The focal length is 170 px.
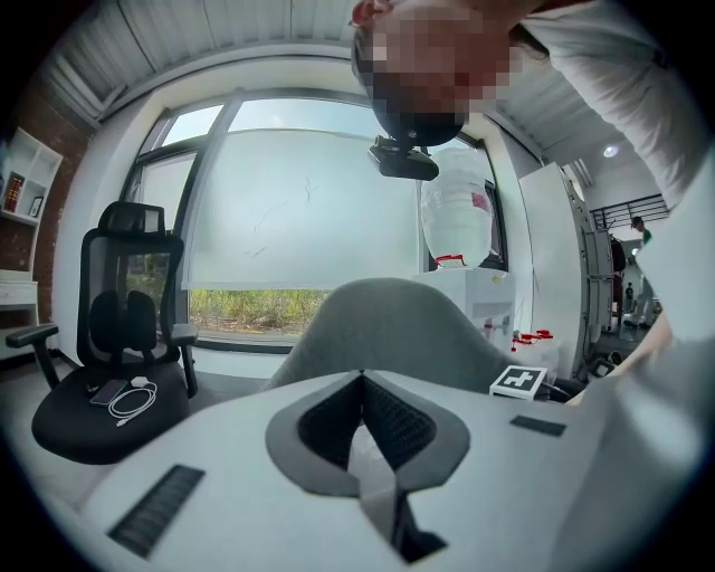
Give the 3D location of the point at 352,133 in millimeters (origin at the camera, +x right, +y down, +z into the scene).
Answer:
(-41, -1220, 1069)

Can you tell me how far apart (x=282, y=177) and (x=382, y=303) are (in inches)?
45.81

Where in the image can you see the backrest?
(391, 325)

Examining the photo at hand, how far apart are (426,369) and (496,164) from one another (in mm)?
2120

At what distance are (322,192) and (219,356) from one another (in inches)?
46.54

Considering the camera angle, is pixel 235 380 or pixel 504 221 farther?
pixel 504 221

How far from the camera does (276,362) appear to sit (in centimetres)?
80.1

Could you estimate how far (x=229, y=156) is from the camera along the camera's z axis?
0.884 meters

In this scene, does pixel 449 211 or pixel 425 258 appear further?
pixel 425 258

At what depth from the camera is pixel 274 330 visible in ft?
3.231

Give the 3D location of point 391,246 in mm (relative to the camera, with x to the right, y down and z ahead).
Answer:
(230, -274, 1114)

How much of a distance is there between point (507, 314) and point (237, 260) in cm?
136.8

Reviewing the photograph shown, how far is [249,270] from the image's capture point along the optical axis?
3.049 feet

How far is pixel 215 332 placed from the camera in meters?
0.895

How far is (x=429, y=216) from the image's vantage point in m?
0.577

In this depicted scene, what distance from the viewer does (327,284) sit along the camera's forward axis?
3.375 ft

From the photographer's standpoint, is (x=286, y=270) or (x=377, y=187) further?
(x=377, y=187)

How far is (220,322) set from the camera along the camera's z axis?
2.989 ft
